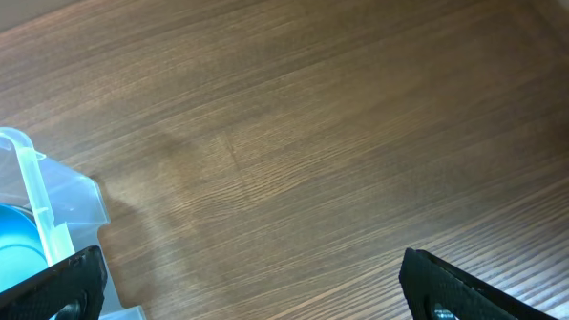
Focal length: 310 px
How far must I translate sideways so my jaws align with the blue bowl at (1, 255)? Roughly is fine.
left: 29 cm
what depth is the container at (10, 177) at
Roughly is fine.
approx. 31 cm
Does the container at (10, 177) appear on the left or right relative to the tool tip?
left
tcp to the blue bowl at (1, 255) along the approach axis, how far
Roughly is fine.
approx. 18 cm
